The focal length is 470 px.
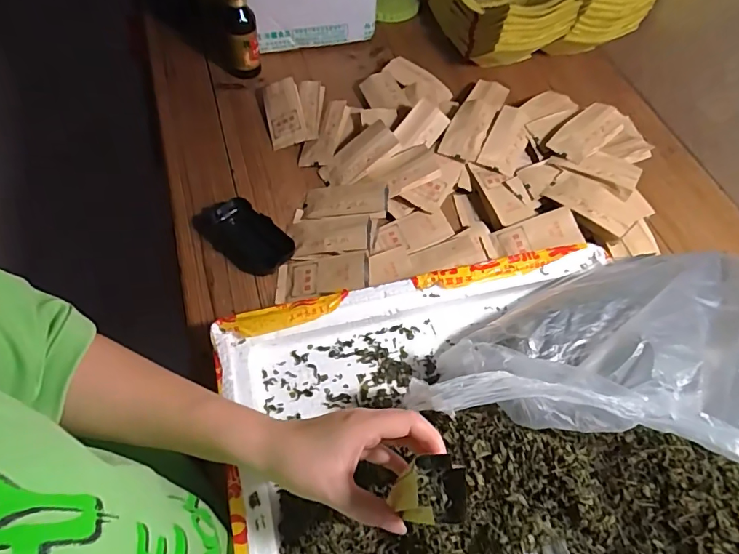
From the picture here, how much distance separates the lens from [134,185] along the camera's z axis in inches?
80.93

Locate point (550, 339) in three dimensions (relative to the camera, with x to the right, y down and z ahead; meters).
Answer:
(0.173, 0.060, 0.449)

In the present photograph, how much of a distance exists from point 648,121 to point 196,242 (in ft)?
2.329

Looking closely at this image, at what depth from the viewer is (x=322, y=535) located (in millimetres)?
394

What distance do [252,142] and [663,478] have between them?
623mm

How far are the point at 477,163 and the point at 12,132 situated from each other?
183.5cm

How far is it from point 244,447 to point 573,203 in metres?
0.466

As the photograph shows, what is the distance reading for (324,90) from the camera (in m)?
0.714

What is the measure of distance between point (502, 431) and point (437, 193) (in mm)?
324

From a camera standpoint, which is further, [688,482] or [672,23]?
[672,23]

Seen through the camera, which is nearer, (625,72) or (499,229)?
(499,229)

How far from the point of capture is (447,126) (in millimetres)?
645

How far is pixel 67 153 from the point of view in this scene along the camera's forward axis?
1.829 metres

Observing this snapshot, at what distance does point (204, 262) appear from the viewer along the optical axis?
1.865ft

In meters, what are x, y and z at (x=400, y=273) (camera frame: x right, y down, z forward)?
(0.036, -0.005, 0.545)

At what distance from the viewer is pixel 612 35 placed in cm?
73.7

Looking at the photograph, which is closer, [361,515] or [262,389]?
[361,515]

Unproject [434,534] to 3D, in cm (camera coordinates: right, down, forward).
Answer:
(5.3, 21.0, 38.2)

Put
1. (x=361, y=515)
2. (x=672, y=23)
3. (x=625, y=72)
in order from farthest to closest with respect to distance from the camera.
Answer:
(x=625, y=72), (x=672, y=23), (x=361, y=515)

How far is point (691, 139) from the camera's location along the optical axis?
0.753 m

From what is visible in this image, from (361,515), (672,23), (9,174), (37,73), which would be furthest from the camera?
(9,174)

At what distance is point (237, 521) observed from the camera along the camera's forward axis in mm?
392

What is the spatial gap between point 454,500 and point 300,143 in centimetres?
51.1
